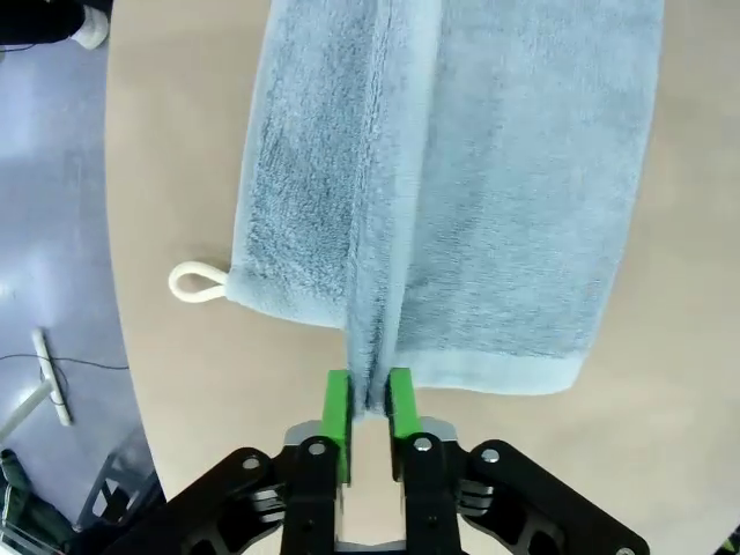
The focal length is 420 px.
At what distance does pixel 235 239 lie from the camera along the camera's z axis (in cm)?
19.4

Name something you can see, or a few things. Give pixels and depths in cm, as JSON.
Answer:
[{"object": "towel", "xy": [463, 174], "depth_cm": 16.9}]

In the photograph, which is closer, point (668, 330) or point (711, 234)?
point (711, 234)

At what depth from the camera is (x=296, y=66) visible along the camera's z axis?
0.16 metres

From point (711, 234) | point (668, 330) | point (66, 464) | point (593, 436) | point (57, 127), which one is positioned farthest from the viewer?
point (66, 464)

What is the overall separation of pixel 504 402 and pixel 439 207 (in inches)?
4.66

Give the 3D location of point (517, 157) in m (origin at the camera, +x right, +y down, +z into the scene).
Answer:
(0.063, -0.054, 0.165)

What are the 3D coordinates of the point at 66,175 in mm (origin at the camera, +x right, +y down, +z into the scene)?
(-995, -362, 1094)

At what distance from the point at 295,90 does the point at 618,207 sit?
157mm

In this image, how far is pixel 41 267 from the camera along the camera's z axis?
1238 mm

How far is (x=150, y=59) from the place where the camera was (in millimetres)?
162

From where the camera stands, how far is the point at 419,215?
0.573 ft

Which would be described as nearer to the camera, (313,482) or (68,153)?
(313,482)

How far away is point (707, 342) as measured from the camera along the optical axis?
197 millimetres

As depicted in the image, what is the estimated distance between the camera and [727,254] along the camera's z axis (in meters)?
0.18

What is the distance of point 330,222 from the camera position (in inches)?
7.33

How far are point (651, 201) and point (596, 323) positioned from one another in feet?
0.23

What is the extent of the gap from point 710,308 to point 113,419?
6.293 feet
